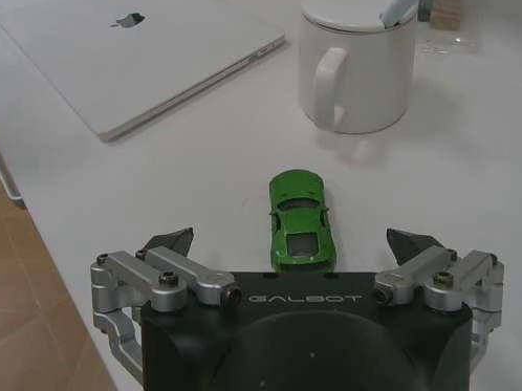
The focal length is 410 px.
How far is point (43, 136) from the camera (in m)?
0.353
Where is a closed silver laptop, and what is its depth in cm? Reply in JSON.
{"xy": [140, 42], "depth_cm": 43.2}
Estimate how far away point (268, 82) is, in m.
0.384
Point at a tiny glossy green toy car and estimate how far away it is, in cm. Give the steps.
Position in the image: (299, 218)
Opposite edges: (272, 221), (328, 219)
Apparent size = sqrt((328 - 272)^2 + (221 - 219)^2) = 56 px
Actual size: about 3.5 cm
Depth = focal length * actual size / apparent size = 410 * 3.5 / 56 = 25.6 cm
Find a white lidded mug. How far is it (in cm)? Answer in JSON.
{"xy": [359, 51], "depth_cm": 27.5}
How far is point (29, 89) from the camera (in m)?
0.405
